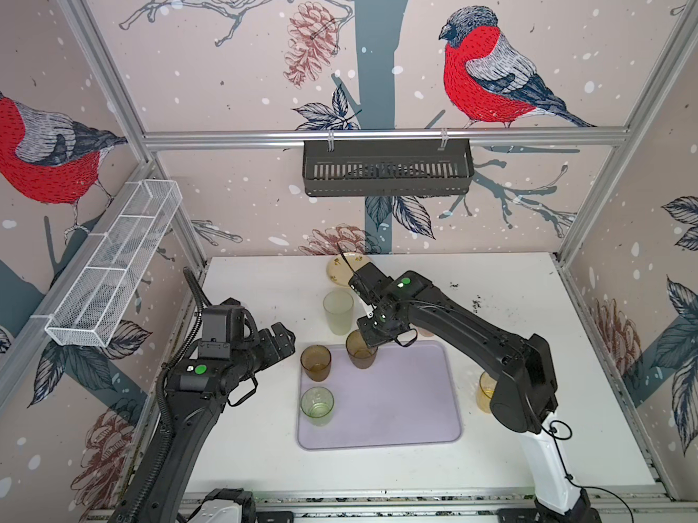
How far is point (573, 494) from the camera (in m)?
0.633
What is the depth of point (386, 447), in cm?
85.0
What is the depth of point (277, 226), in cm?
117.7
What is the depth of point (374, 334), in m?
0.801
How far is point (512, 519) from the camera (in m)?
0.752
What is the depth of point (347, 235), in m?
1.213
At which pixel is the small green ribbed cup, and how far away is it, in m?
(316, 402), 0.907 m
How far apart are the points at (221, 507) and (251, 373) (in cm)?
21.5
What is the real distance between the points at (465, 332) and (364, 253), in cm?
71.7
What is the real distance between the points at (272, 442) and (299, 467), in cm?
8.9
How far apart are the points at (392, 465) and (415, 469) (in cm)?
5.2
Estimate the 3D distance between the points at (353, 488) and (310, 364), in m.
0.302
